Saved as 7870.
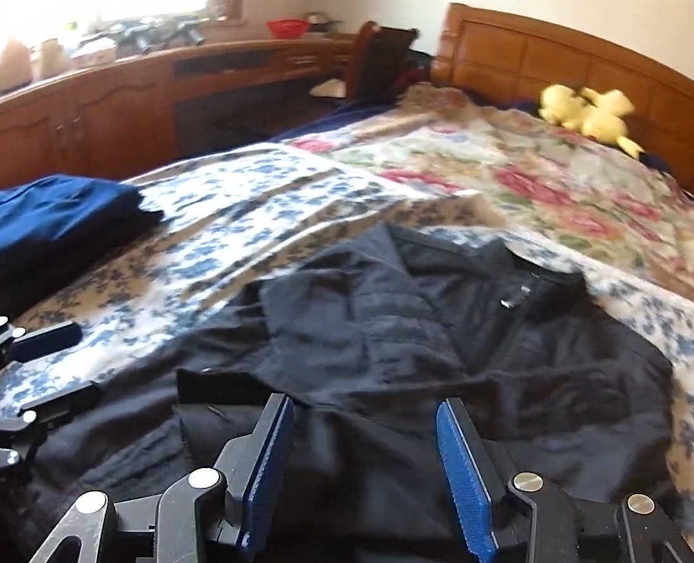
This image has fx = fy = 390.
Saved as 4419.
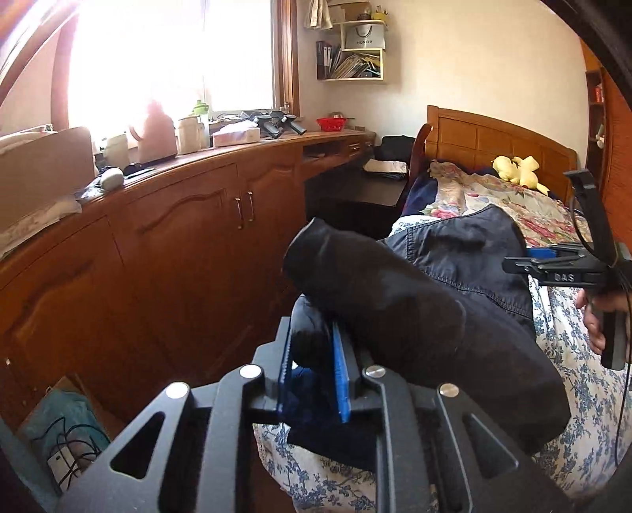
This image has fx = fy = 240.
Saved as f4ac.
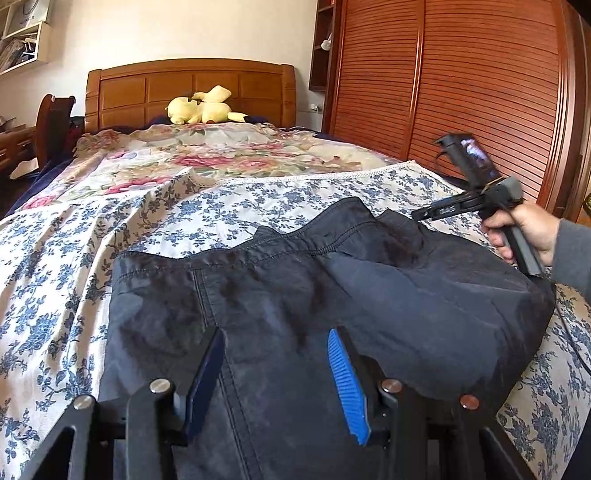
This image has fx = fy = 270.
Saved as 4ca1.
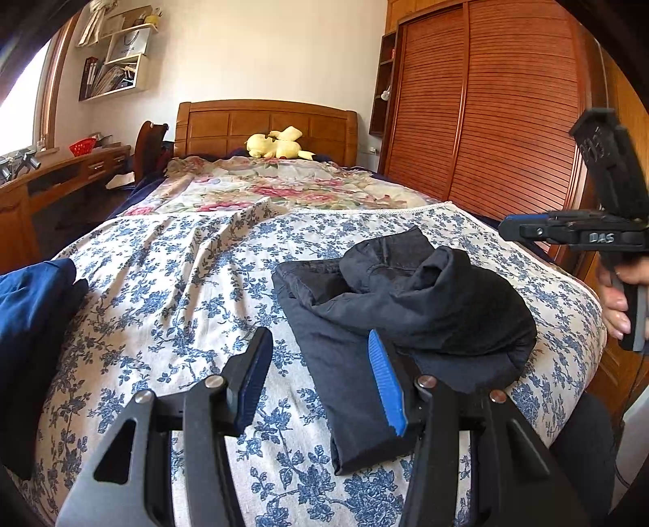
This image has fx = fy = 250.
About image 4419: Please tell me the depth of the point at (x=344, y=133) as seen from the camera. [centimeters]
142.9 cm
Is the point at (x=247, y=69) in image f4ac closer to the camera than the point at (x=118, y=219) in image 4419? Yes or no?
No
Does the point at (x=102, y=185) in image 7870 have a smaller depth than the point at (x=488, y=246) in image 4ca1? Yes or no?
Yes
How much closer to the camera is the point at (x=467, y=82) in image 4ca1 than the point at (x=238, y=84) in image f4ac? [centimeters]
76.2 cm
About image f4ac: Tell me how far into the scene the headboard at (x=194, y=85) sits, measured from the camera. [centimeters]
149.6 cm
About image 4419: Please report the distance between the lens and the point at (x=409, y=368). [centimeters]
10.2 cm
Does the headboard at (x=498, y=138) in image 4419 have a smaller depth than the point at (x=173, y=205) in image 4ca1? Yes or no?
No
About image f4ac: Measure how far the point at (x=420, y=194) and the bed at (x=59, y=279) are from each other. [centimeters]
84.9 cm
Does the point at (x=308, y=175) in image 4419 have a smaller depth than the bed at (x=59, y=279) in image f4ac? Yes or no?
No
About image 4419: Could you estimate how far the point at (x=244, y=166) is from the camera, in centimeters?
65.8 cm
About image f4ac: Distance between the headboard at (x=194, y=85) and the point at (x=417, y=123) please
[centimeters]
136.0 cm
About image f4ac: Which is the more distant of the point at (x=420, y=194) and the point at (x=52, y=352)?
The point at (x=420, y=194)
